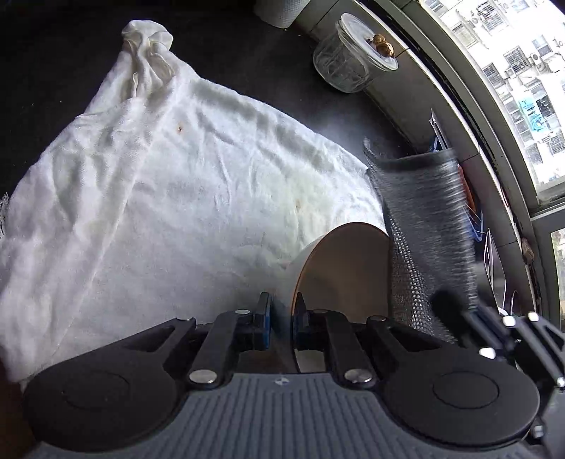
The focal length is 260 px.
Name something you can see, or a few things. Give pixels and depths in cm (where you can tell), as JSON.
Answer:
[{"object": "white cloth", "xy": [170, 184], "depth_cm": 17.1}, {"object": "bowl", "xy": [339, 268]}]

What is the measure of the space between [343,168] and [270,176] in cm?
9.1

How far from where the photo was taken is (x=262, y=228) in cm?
20.1

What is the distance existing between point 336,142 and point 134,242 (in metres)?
0.229

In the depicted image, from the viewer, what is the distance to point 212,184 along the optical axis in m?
0.189

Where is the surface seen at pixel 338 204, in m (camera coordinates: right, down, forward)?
(0.055, -0.030, 0.249)

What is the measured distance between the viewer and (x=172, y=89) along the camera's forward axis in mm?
171

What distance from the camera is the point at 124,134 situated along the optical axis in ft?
0.497

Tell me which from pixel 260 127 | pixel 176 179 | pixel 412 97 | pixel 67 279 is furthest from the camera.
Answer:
pixel 412 97

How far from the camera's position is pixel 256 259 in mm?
191

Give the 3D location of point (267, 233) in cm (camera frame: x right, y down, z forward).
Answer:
(-1.0, -0.1, 20.1)

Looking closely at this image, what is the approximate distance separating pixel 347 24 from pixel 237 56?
0.141 metres

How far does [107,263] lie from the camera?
0.137m

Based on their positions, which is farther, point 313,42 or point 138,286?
point 313,42

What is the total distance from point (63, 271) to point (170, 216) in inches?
3.20

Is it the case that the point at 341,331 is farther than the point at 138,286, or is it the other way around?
the point at 138,286

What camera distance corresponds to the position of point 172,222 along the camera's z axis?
166mm

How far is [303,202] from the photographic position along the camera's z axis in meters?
0.228
